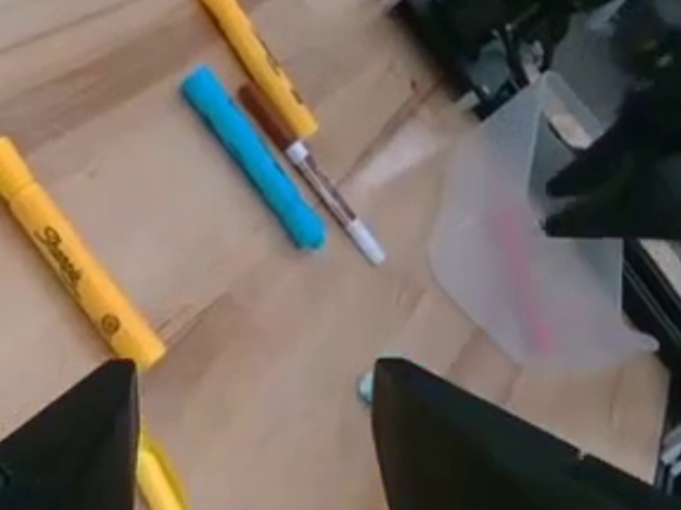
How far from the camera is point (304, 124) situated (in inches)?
18.70

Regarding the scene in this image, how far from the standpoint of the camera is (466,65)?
26.54 inches

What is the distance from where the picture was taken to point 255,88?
1.552 ft

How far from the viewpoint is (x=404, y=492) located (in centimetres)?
9.7

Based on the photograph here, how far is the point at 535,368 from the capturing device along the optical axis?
579mm

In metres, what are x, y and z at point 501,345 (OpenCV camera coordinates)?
(0.107, 0.062, 0.559)

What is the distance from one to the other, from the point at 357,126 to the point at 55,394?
317 millimetres

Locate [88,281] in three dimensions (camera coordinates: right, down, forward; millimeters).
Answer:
(-106, 11, 313)

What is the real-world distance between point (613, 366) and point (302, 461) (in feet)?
1.240

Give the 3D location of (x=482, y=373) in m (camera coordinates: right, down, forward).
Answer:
(0.089, 0.078, 0.526)

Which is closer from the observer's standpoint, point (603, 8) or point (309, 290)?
point (309, 290)

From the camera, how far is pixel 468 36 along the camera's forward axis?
2.181 ft

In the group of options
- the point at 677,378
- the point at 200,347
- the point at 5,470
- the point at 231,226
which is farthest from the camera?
the point at 677,378

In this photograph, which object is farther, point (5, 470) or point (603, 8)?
point (603, 8)

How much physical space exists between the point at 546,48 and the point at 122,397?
65.5cm

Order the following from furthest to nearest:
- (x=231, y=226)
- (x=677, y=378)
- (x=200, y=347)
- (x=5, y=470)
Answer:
(x=677, y=378) → (x=231, y=226) → (x=200, y=347) → (x=5, y=470)

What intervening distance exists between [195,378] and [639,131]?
0.946ft

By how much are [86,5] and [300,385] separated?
9.25 inches

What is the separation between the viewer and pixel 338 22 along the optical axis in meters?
0.594

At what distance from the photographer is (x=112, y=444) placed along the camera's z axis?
80mm

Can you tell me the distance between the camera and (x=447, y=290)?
0.537m

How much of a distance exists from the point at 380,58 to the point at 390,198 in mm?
138

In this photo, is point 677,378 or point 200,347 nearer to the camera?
point 200,347
